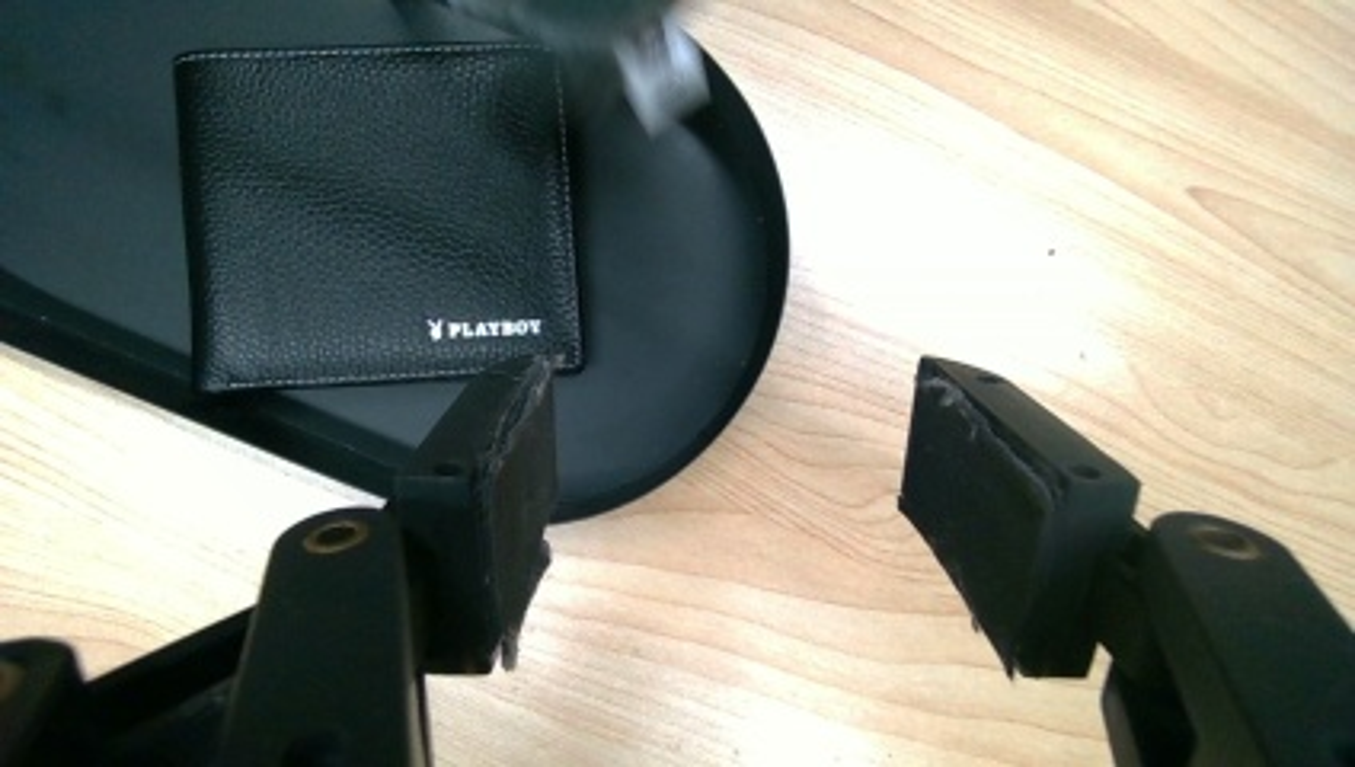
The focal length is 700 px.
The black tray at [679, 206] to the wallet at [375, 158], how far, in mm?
90 mm
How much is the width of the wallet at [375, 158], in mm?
110 mm
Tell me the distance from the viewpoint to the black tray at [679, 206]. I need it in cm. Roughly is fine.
22 cm
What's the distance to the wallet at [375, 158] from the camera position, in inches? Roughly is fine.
8 in
